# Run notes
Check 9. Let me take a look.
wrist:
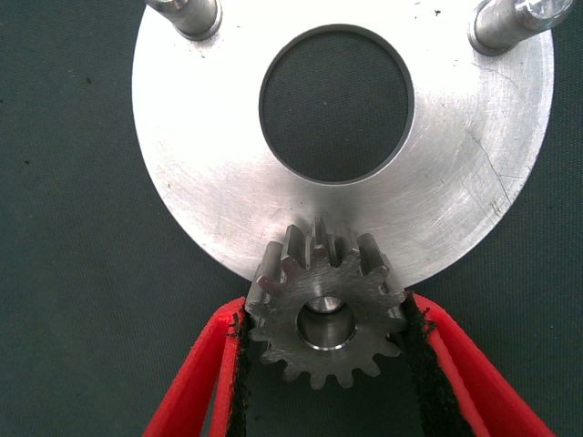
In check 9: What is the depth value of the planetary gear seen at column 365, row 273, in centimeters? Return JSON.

{"result_cm": 8.3}

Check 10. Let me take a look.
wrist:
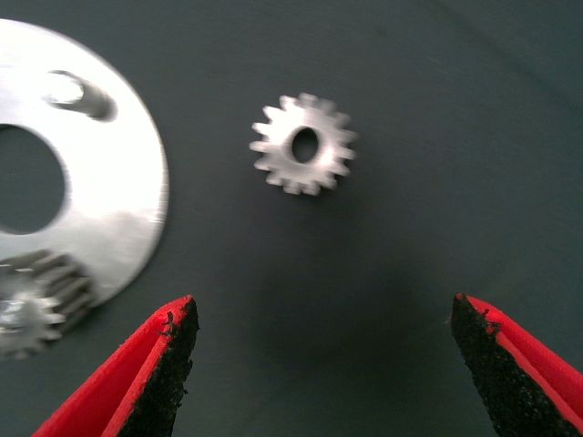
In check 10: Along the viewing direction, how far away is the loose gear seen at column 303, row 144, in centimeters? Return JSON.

{"result_cm": 16.9}

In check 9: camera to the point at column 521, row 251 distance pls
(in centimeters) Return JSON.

{"result_cm": 12.9}

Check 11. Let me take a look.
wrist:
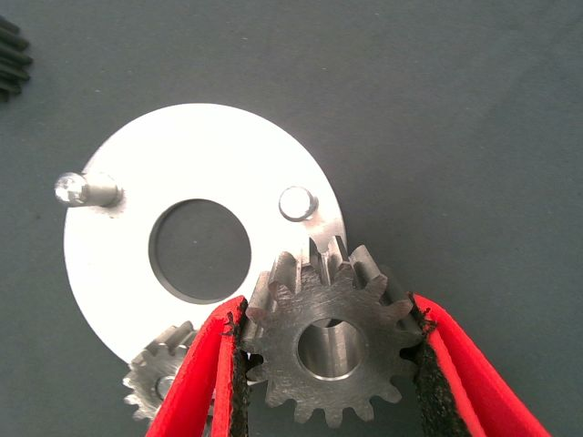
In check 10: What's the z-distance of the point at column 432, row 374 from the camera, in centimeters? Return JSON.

{"result_cm": 19.5}

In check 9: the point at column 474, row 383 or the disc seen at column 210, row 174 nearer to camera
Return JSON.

{"result": "point at column 474, row 383"}

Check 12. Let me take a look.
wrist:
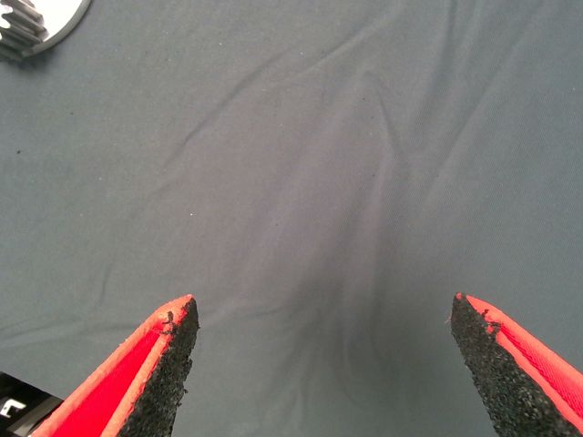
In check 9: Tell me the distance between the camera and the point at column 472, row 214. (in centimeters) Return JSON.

{"result_cm": 12.1}

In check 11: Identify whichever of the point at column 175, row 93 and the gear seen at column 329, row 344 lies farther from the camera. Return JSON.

{"result": "point at column 175, row 93"}

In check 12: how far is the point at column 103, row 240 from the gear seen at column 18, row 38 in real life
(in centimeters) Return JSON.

{"result_cm": 13.2}

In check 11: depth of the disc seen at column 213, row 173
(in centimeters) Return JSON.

{"result_cm": 15.7}

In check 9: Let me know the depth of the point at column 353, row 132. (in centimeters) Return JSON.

{"result_cm": 11.9}

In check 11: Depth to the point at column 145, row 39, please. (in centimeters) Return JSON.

{"result_cm": 16.2}

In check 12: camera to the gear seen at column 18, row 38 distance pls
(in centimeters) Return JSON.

{"result_cm": 21.0}

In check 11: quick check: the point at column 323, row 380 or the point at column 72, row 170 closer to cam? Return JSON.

{"result": "point at column 323, row 380"}

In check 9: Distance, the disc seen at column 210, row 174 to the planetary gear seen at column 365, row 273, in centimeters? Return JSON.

{"result_cm": 6.4}

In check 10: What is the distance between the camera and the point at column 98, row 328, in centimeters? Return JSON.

{"result_cm": 17.9}

